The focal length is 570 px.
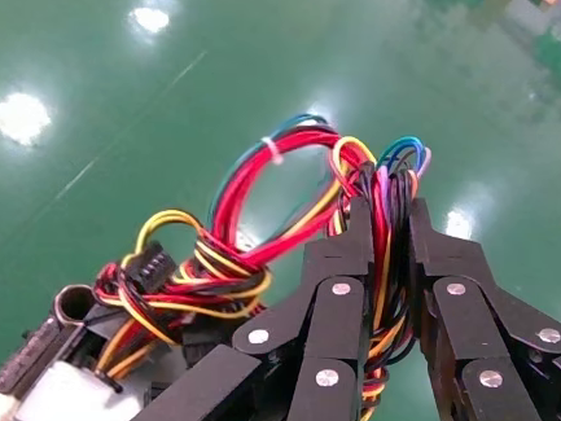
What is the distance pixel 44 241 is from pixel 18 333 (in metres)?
0.243

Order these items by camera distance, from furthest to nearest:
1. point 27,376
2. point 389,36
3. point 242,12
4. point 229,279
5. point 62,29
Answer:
1. point 389,36
2. point 242,12
3. point 62,29
4. point 27,376
5. point 229,279

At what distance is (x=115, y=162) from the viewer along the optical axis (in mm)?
1658

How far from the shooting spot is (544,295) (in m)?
2.172

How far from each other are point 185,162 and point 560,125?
2462mm

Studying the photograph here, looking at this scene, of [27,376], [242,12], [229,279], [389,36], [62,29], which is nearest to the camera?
[229,279]

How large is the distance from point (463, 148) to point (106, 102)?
5.178 ft

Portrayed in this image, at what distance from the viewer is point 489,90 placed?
119.22 inches

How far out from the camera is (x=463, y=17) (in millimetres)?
3457

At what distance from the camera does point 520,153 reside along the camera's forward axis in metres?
2.776

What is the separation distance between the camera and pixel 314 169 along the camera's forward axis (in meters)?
1.999

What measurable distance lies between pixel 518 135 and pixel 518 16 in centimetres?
153.8

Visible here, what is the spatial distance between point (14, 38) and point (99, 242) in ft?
2.414

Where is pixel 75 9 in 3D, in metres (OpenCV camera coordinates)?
(-0.666, -0.663, 1.951)

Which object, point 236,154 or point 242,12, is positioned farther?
point 242,12

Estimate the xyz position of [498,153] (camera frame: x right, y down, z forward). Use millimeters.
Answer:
(1073, -281, 2676)

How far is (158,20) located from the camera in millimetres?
2108

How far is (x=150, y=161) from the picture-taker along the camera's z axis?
1.708 meters

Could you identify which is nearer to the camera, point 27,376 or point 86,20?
point 27,376

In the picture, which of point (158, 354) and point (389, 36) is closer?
point (158, 354)

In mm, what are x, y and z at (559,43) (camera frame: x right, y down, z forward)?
(2084, -1255, 3994)

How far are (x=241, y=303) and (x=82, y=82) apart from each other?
5.510ft

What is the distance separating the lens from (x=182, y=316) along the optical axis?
0.252 meters
